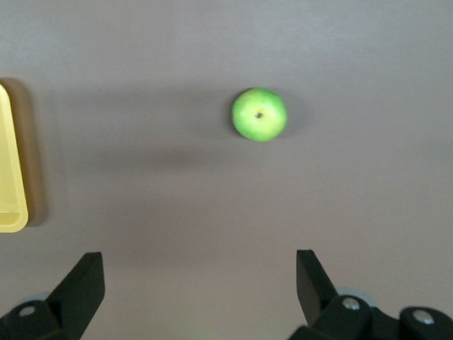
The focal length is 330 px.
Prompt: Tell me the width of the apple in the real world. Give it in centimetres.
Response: 7.9 centimeters

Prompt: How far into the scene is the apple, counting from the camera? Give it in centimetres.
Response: 44.7 centimeters

